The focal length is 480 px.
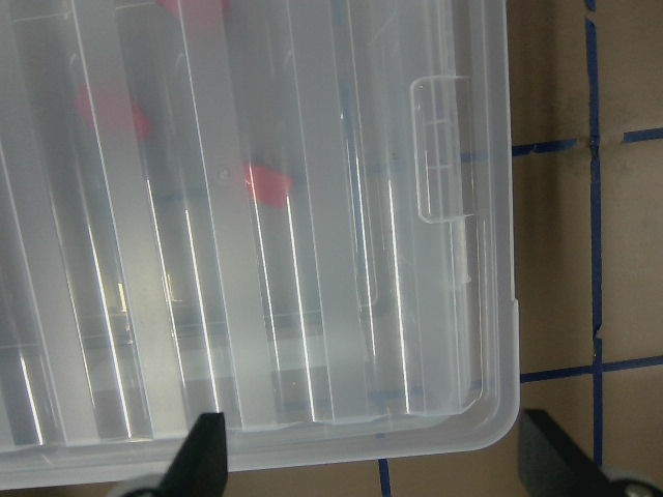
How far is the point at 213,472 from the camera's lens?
131 mm

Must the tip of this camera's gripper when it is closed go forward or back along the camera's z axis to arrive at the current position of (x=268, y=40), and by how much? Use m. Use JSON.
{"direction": "forward", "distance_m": 0.161}

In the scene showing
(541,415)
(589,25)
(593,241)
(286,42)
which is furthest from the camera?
(593,241)

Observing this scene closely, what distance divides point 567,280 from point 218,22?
1.326ft

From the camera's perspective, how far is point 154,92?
0.329 metres

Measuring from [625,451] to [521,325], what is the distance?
19.8 cm

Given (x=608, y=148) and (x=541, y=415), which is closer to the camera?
(x=541, y=415)

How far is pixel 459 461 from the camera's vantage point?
1.730 feet

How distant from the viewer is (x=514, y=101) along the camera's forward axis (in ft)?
1.500

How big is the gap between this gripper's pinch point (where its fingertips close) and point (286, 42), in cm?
25.7

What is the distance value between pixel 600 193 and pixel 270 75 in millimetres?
348

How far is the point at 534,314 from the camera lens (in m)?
0.498

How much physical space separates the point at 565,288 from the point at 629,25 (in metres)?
0.258

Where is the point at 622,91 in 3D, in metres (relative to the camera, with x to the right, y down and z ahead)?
(0.273, -0.148, 0.457)

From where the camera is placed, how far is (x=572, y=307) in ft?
1.632

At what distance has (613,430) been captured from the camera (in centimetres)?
52.6

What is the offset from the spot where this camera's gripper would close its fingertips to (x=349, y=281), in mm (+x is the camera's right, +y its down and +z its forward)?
(-3, -35, 177)

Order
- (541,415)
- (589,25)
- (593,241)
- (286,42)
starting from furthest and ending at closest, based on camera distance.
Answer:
(593,241), (589,25), (286,42), (541,415)

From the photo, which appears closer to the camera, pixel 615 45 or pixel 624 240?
pixel 615 45

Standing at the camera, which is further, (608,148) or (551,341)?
(551,341)

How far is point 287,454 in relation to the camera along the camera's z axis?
322 mm

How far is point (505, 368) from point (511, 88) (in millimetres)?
274

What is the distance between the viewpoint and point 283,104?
32.5cm

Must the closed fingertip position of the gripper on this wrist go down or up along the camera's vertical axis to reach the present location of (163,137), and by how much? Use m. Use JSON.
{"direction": "up", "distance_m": 0.135}

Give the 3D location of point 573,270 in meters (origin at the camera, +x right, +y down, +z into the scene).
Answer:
(0.241, 0.026, 0.490)

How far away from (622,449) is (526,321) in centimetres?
19.4

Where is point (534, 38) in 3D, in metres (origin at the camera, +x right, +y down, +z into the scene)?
(0.183, -0.193, 0.446)
